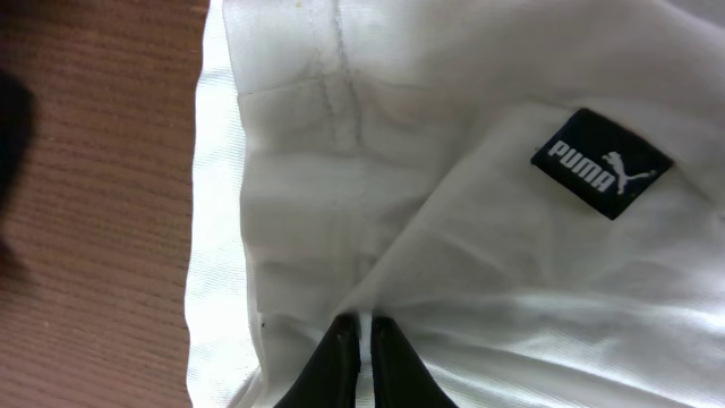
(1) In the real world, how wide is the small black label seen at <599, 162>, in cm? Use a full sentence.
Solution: The breadth of the small black label seen at <599, 162> is about 2.3 centimetres.
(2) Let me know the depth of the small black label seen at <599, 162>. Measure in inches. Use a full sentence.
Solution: The distance between the lens and the small black label seen at <599, 162> is 3.2 inches.
